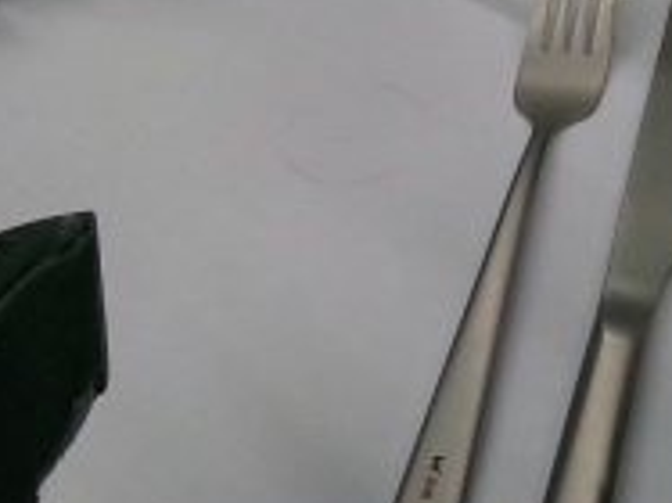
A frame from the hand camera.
What's the distance to the surface at (522, 202) from the camera position in centimetres? Number only.
Answer: 18.1
What's the distance to the surface at (619, 102) from the camera position in centimetres? Number only.
Answer: 19.7
What's the distance to the surface at (231, 52) from the camera position in centimetres? Number only.
Answer: 24.4
What's the distance to the surface at (145, 34) from the camera position in centimetres? Number only.
Answer: 26.0
